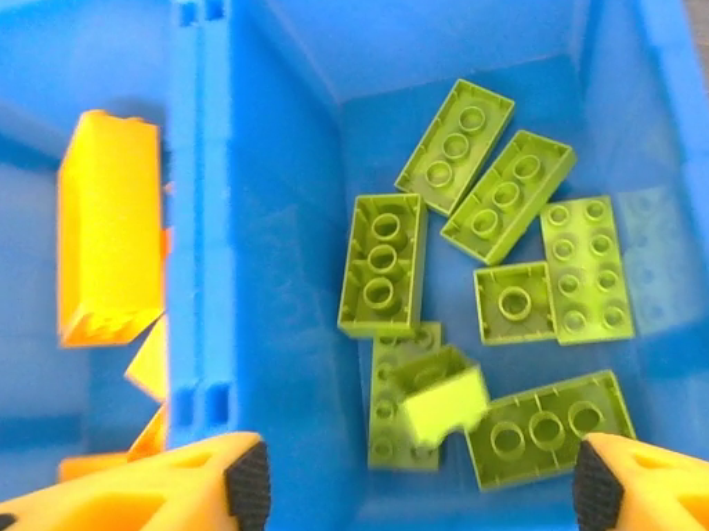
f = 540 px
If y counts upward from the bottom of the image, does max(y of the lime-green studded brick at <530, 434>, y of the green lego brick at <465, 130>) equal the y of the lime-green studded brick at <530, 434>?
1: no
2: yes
1: no
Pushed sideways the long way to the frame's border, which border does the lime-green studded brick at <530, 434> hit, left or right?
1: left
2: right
1: left
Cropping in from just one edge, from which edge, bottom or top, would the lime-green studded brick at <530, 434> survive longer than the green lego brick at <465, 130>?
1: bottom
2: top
2: top
